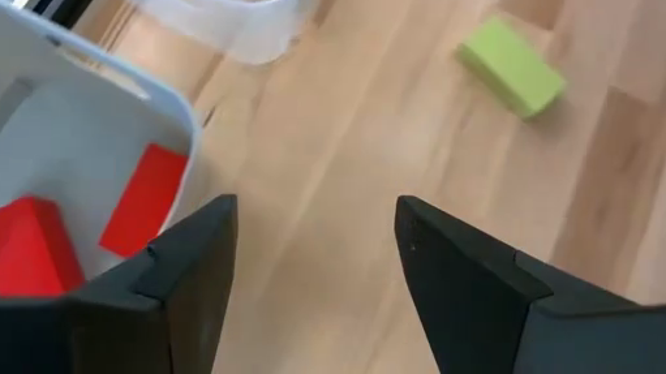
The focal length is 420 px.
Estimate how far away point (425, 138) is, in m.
0.245
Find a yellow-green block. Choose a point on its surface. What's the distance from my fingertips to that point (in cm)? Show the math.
Where the fingertips would meet: pixel (324, 217), depth ≈ 11.0 cm
Yellow-green block: pixel (511, 64), depth ≈ 24.6 cm
Forward = object depth - fingertip depth = 24.6 - 11.0 = 13.6 cm
Right of the fingertips ≈ 12.2 cm
Down from the fingertips ≈ -6.5 cm
Straight-line distance = sqrt(forward^2 + right^2 + down^2) = sqrt(13.6^2 + 12.2^2 + (-6.5)^2) = 19.4 cm
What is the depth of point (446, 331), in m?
0.083
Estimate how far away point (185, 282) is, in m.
0.063
